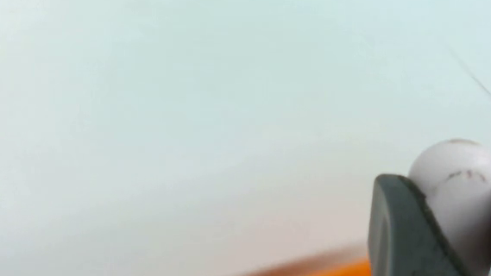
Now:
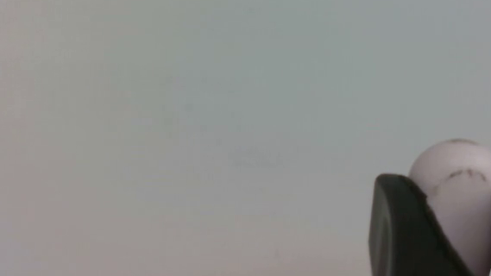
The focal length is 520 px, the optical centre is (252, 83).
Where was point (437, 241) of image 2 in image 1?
on the gripper
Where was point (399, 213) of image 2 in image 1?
on the gripper
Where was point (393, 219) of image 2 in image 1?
on the gripper
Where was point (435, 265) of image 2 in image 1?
on the gripper
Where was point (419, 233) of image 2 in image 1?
on the gripper
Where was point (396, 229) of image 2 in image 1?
on the gripper
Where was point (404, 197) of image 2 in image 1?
on the gripper
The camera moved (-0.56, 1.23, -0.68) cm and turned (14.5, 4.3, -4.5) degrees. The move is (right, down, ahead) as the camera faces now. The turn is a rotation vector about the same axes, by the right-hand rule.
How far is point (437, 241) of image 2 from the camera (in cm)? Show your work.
In image 1: it moves with the camera, so can't triangulate
Estimated depth ≈ 8.3 cm
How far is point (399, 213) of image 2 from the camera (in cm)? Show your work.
In image 1: it moves with the camera, so can't triangulate
Estimated depth ≈ 9.2 cm
